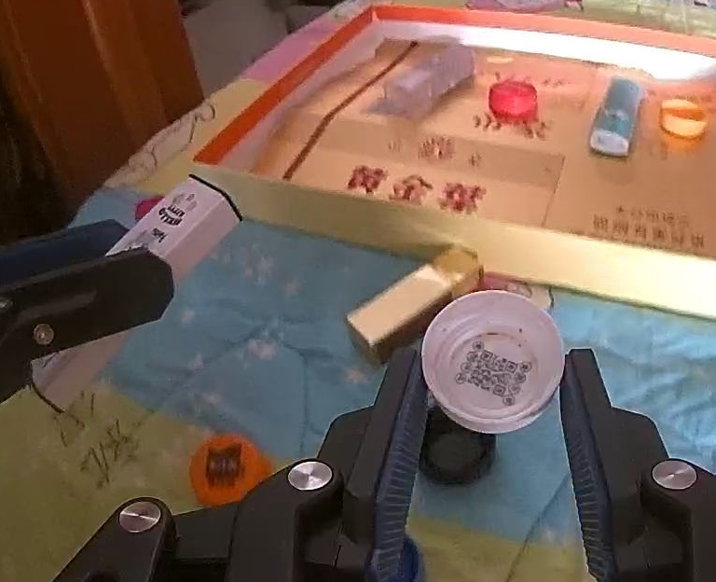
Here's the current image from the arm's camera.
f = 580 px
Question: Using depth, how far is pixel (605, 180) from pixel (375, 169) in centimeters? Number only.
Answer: 12.7

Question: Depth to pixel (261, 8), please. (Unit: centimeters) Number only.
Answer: 239.3

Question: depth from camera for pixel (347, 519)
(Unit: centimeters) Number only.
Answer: 8.1

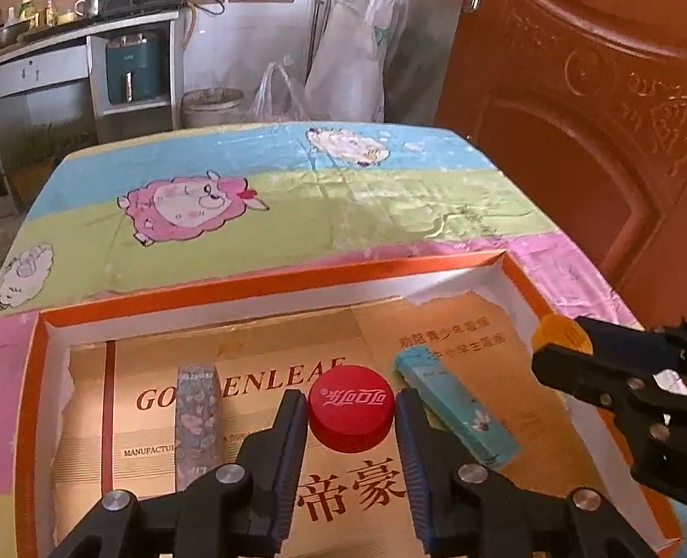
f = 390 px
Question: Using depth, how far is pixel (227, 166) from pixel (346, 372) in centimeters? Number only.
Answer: 29.7

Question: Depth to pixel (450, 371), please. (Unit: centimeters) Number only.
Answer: 20.9

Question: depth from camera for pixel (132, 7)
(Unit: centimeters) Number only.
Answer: 92.0

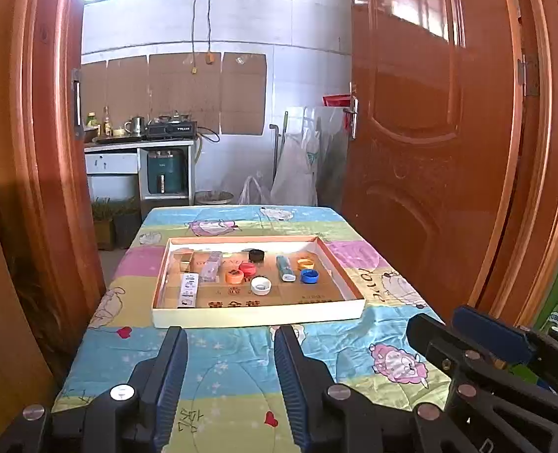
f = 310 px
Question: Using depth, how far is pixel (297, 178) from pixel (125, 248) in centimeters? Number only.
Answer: 125.7

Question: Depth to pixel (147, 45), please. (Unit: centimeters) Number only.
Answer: 187.4

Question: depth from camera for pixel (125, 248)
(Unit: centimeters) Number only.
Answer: 192.6

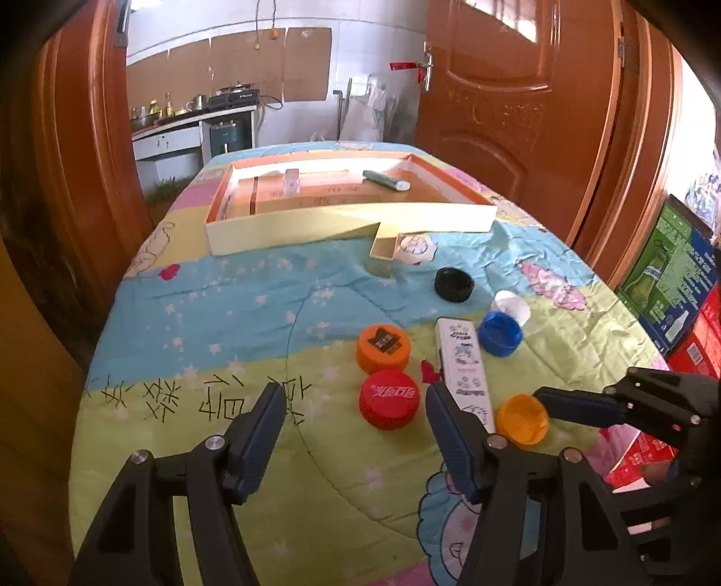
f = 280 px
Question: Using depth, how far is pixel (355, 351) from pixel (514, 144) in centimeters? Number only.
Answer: 78.5

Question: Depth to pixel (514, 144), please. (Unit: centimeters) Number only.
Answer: 57.5

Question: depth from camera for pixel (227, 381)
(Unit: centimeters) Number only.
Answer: 13.6

